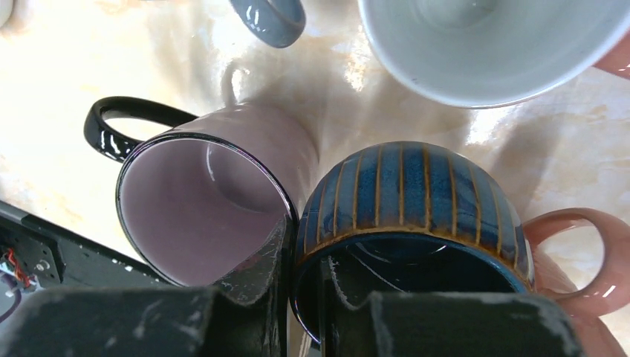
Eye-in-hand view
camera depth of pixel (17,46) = 24.9 cm
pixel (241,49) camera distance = 19.7 cm
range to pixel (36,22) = 23.2 cm
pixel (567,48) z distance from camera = 8.7 cm
